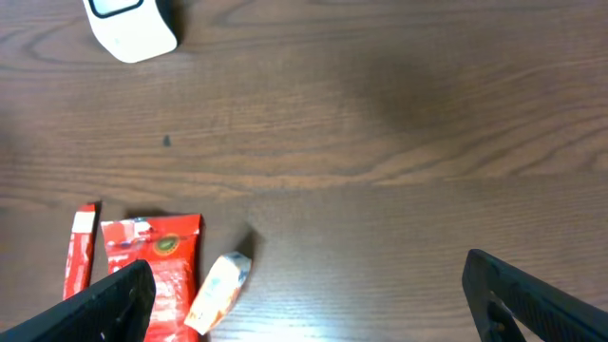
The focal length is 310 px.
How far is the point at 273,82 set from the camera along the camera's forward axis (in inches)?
15.38

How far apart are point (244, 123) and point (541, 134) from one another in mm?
335

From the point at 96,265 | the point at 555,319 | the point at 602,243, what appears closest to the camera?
the point at 555,319

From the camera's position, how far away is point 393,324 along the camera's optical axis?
0.32 metres

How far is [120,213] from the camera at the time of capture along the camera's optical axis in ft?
1.28

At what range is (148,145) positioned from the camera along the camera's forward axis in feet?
1.32

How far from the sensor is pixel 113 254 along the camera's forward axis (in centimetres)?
34.8

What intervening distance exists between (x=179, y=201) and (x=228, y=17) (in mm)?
256

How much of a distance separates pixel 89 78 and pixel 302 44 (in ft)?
1.01

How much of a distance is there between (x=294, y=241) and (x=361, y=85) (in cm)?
20.1

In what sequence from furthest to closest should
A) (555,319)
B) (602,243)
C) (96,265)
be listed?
(96,265) > (602,243) > (555,319)

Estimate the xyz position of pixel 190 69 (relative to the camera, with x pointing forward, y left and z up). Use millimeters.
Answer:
(413, 149, 134)

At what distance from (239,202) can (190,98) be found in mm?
157

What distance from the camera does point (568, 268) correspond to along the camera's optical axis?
302 millimetres

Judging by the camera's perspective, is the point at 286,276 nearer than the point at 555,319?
No

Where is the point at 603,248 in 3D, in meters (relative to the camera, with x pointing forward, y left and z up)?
(0.300, -0.297, -0.077)

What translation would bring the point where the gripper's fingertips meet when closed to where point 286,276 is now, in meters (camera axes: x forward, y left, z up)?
(0.248, 0.016, -0.085)

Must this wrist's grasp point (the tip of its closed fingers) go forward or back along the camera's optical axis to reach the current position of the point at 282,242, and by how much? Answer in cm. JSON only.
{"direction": "forward", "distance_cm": 25.6}

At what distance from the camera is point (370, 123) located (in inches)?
14.22

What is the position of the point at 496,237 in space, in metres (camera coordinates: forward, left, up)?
(0.317, -0.203, -0.070)

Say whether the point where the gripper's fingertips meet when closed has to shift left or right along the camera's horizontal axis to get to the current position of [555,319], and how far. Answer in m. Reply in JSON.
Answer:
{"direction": "right", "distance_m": 0.052}

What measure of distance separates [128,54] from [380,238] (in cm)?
40.2

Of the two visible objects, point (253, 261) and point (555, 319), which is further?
point (253, 261)

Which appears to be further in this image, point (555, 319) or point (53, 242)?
point (53, 242)

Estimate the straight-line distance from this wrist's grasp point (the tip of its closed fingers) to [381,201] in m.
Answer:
0.26

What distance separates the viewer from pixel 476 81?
0.35 meters

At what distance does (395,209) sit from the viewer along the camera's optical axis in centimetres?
33.8
